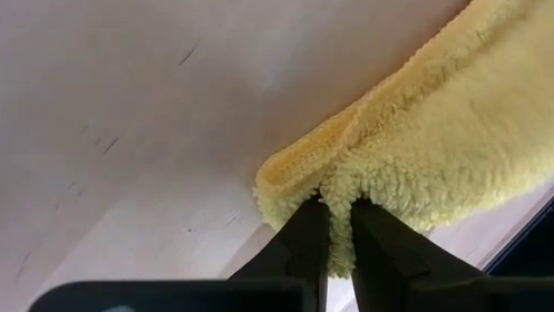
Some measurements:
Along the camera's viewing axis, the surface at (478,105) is 0.11 m out.
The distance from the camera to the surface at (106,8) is 0.05 m.
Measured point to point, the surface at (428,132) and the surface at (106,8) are 0.09 m apart.
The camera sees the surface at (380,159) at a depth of 0.10 m.
